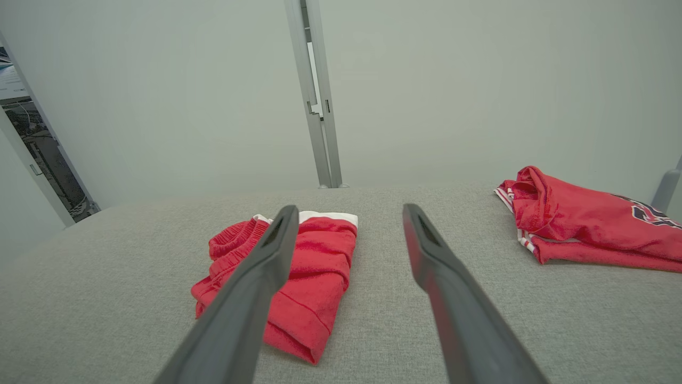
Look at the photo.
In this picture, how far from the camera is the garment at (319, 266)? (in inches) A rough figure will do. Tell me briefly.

Maybe 10 inches.

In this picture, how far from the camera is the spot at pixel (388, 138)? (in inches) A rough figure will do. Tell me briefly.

Maybe 30 inches.

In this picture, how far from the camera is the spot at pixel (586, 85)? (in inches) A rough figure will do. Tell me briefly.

Maybe 25 inches.

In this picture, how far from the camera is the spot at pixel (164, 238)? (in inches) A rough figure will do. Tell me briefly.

Maybe 17 inches.

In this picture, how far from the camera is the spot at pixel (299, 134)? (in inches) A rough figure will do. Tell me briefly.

Maybe 31 inches.

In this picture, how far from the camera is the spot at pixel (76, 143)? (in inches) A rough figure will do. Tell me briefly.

Maybe 37 inches.

